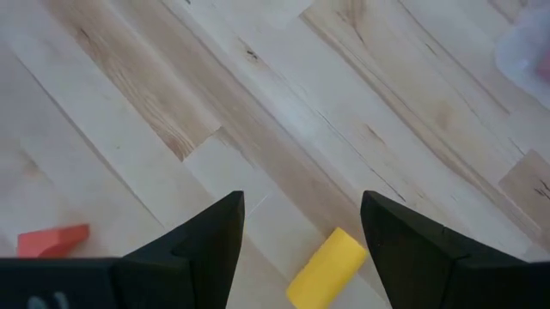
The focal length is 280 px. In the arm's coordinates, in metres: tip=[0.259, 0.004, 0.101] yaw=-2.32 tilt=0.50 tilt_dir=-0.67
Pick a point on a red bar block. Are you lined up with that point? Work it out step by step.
Red bar block: pixel (50, 243)
Going straight down, the gripper lands at: (298, 199)
Gap right in the image: about -0.170 m
Gap up in the image: about -0.031 m
Image right, in the arm's axes = (cos(yaw), sin(yaw)) = (cos(-2.32), sin(-2.32)) = (-0.681, -0.732)
Image up, in the arm's axes = (-sin(yaw), cos(yaw)) = (0.732, -0.681)
Move = gap right * image right + gap up * image up = -0.170 * (-0.681, -0.732) + (-0.031) * (0.732, -0.681) = (0.093, 0.146) m
New position = tip + move = (0.259, 0.004) + (0.093, 0.146) = (0.352, 0.150) m
Length of the move = sqrt(0.093^2 + 0.146^2) = 0.173 m
Lined up (within 0.02 m)? 0.173 >= 0.02, so no
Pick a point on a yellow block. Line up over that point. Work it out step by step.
Yellow block: pixel (331, 269)
Going straight down, the gripper lands at: (298, 199)
Gap right in the image: about 0.022 m
Gap up in the image: about -0.048 m
Image right, in the arm's axes = (cos(yaw), sin(yaw)) = (cos(-2.32), sin(-2.32)) = (-0.681, -0.732)
Image up, in the arm's axes = (-sin(yaw), cos(yaw)) = (0.732, -0.681)
Move = gap right * image right + gap up * image up = 0.022 * (-0.681, -0.732) + (-0.048) * (0.732, -0.681) = (-0.050, 0.017) m
New position = tip + move = (0.259, 0.004) + (-0.050, 0.017) = (0.209, 0.021) m
Length of the move = sqrt((-0.050)^2 + 0.017^2) = 0.053 m
Lined up already (within 0.02 m)? 0.053 >= 0.02, so no
